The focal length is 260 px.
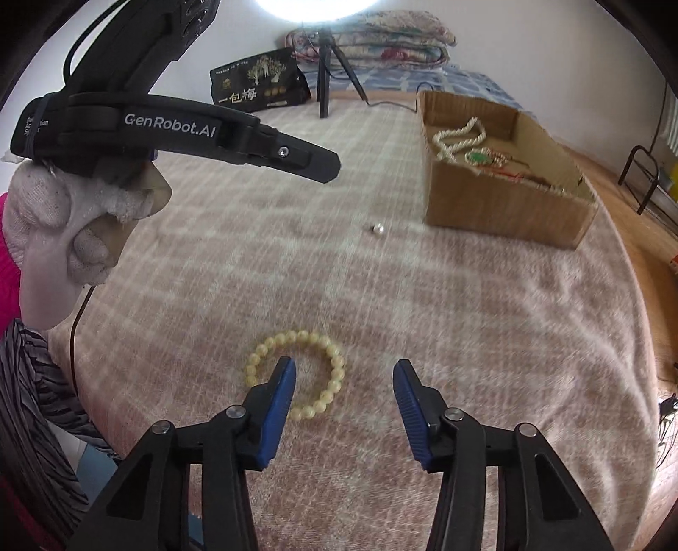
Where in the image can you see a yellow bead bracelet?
[297,373]

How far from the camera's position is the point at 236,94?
44.7 centimetres

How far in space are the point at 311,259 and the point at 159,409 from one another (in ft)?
0.546

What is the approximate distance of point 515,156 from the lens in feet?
0.879

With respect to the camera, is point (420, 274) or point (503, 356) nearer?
point (503, 356)

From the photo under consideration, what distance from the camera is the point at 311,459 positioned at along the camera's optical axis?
0.409 ft

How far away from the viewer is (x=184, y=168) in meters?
0.349

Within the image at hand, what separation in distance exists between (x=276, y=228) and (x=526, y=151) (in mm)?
355

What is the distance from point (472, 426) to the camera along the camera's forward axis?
0.068 meters

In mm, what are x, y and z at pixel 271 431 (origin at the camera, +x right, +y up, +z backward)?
(-22, -44, -74)

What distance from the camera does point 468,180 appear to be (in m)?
0.158

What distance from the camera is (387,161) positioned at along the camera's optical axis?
0.272m

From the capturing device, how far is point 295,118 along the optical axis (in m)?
0.404

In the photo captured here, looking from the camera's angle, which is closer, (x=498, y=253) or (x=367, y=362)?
(x=367, y=362)

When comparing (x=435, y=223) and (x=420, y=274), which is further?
(x=435, y=223)

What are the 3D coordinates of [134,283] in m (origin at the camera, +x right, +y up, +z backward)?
(-0.224, 0.012, -0.217)

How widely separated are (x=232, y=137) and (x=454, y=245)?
17.9cm

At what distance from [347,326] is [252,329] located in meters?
0.067
